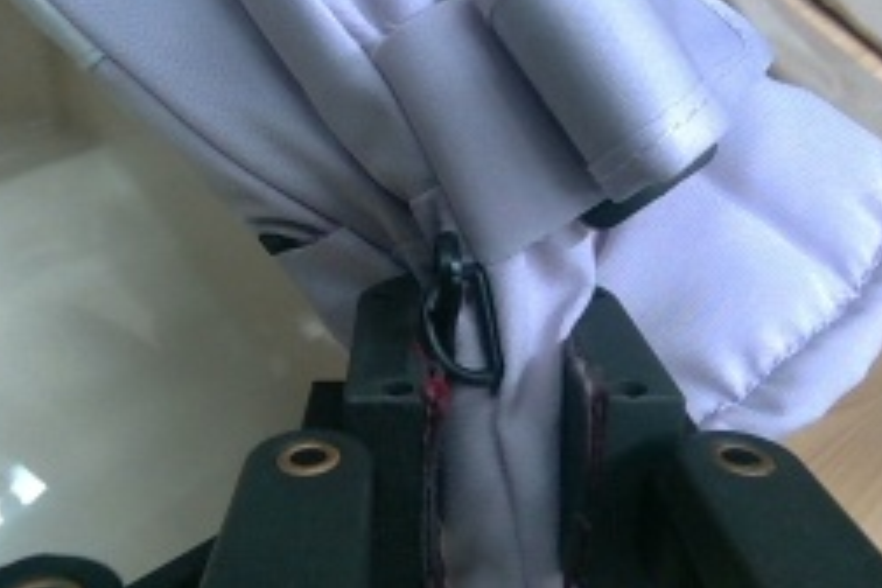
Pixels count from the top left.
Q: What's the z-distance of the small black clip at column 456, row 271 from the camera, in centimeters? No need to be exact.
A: 9 cm
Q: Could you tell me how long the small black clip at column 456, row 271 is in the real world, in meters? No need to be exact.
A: 0.02 m
